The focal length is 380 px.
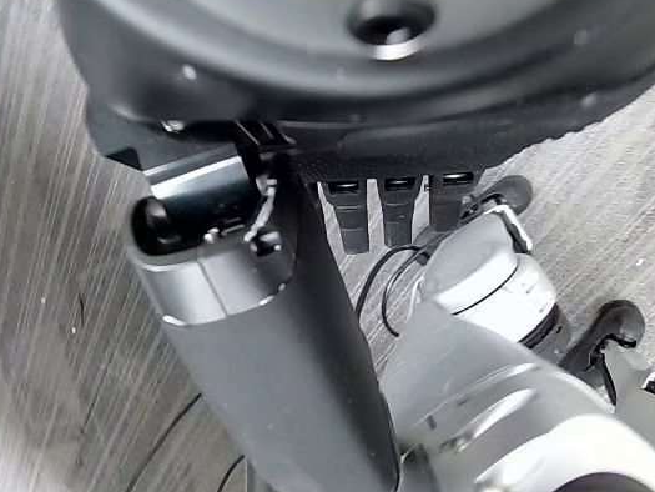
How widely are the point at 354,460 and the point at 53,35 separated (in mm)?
955

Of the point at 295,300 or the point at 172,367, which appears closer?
the point at 295,300

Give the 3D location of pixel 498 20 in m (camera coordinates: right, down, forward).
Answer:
(0.021, -0.027, 0.046)

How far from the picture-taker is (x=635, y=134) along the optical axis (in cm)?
52.7

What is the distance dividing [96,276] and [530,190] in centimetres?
91.4

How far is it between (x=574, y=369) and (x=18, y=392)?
1467mm

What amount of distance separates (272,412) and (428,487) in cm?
8.0

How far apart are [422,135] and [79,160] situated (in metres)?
0.927

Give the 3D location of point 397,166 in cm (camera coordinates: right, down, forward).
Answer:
(1.4, -1.6, 7.7)

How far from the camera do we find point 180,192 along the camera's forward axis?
0.067 meters

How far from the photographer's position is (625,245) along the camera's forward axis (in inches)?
21.99

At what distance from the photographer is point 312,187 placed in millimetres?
88

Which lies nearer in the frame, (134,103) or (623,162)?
(134,103)

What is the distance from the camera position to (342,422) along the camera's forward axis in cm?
8.4

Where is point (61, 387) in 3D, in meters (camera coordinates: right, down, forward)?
(-0.740, 0.397, 1.058)

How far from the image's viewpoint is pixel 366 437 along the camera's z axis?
0.089 meters

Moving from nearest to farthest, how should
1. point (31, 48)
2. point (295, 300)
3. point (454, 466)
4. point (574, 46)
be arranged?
point (574, 46), point (295, 300), point (454, 466), point (31, 48)

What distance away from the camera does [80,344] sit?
0.978 m

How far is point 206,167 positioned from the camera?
6.5 centimetres

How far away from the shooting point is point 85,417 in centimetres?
106.4

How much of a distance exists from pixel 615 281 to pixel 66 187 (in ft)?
3.492

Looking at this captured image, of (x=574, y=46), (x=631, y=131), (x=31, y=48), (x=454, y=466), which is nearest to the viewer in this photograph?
(x=574, y=46)

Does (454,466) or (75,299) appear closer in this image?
(454,466)
